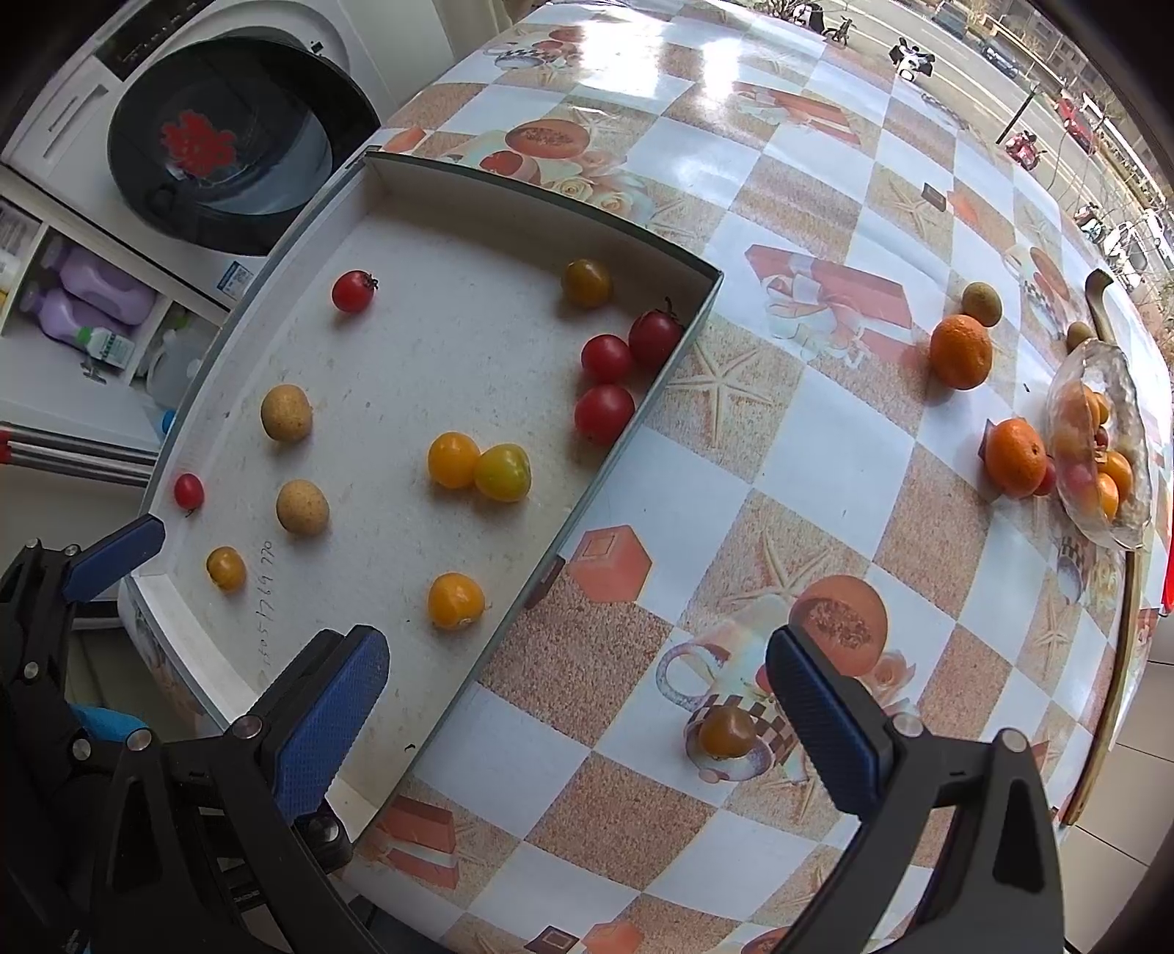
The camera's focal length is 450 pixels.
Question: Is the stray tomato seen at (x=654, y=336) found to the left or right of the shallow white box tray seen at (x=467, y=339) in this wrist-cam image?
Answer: right

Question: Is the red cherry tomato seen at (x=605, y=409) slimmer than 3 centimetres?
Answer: yes

